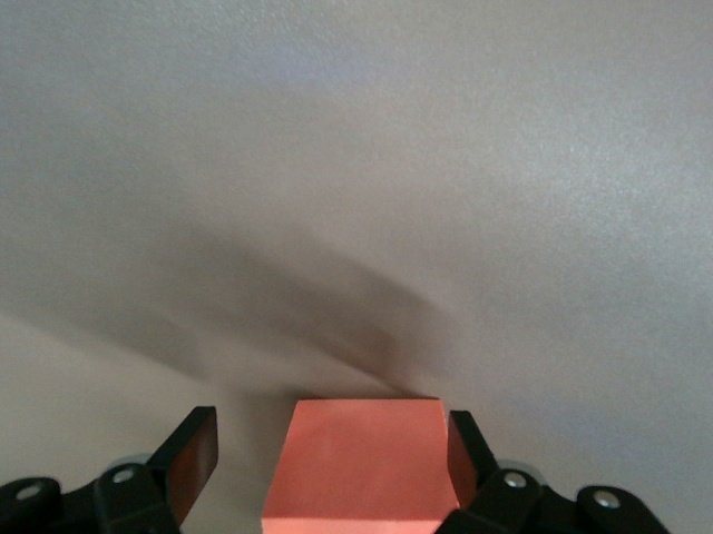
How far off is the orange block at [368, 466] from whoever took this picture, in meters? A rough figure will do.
Looks like 0.15 m.
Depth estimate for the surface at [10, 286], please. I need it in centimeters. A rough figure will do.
The depth is 18 cm.
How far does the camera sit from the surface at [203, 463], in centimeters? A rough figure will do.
Maybe 14 cm.
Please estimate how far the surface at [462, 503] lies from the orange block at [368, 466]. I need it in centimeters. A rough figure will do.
The distance is about 4 cm.
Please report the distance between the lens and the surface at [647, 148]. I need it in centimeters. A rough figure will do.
Somewhere near 14 cm.
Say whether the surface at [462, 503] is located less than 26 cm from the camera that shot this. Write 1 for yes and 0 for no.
1
